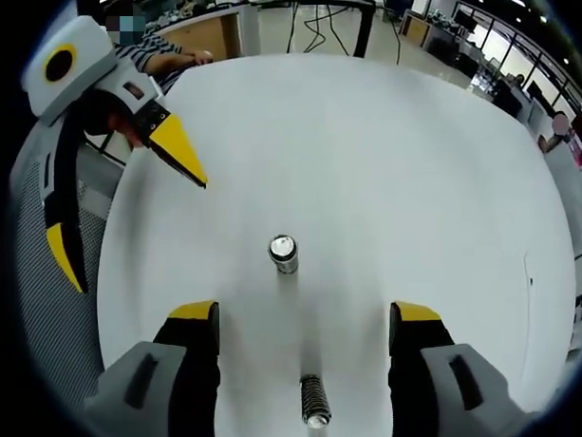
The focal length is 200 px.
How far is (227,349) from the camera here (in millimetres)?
125

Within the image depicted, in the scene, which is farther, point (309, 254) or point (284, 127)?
point (284, 127)

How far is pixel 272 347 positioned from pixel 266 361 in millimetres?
13

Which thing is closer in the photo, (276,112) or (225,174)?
(225,174)

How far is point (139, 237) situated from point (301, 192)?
170mm

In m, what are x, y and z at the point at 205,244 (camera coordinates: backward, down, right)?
(-0.159, 0.022, -0.072)

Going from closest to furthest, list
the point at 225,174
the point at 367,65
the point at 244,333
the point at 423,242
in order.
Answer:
the point at 244,333 → the point at 423,242 → the point at 225,174 → the point at 367,65

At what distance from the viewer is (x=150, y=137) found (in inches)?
3.72

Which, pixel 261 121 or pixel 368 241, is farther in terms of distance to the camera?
pixel 261 121

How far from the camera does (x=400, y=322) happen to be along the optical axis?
0.08 meters

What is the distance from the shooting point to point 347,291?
142 millimetres

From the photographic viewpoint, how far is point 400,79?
0.28m

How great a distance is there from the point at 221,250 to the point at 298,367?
11.1 cm

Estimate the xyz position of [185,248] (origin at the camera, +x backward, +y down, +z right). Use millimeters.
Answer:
(-158, 26, -92)

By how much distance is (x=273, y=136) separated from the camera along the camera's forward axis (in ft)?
0.68

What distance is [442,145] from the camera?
0.677ft

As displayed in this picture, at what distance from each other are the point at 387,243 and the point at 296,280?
83 mm

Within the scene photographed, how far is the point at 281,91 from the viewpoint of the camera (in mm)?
244

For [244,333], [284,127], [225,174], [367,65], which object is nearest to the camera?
[244,333]

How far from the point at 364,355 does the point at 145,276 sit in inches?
7.84

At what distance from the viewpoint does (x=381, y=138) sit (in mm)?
206

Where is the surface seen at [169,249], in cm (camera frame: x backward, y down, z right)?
(-15.7, 2.8, -11.0)

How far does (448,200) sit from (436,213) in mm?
30
